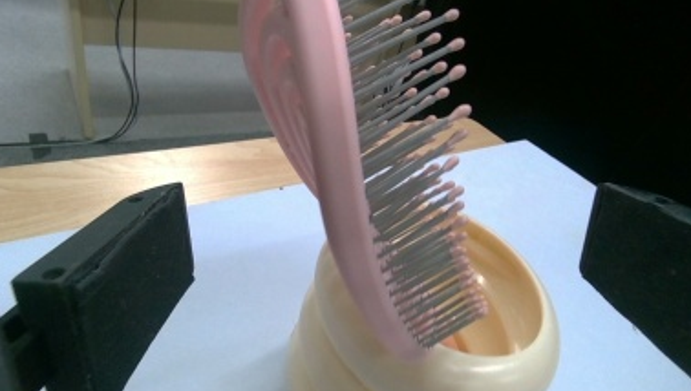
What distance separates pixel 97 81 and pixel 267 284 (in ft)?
5.90

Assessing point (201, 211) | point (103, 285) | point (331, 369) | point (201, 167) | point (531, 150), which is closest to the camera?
point (103, 285)

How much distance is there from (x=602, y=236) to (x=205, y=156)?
0.34 meters

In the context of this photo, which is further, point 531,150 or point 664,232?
point 531,150

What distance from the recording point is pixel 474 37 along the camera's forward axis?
1.22 meters

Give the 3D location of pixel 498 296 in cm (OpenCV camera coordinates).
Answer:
(7.1, 4.7, 18.5)

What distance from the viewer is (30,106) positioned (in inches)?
55.91

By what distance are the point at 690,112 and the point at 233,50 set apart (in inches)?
53.46

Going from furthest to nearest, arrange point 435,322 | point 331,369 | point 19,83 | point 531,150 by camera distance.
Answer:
point 19,83 → point 531,150 → point 331,369 → point 435,322

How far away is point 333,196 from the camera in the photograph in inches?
2.93

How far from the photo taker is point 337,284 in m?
0.15

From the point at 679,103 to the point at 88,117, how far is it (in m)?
1.69

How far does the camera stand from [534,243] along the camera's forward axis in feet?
1.22

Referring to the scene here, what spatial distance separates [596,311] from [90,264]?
364mm

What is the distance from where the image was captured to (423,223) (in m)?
0.10

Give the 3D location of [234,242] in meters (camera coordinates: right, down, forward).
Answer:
(-0.076, 0.032, 0.274)

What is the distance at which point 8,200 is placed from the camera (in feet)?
0.89

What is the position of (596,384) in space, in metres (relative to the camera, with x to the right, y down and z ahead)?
(0.166, 0.125, 0.262)

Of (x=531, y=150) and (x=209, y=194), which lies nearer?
(x=209, y=194)

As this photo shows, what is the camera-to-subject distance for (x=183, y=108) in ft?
5.46

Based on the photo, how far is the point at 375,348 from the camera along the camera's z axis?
0.444 ft

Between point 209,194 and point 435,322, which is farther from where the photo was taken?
point 209,194

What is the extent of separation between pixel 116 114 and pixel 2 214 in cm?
143.9
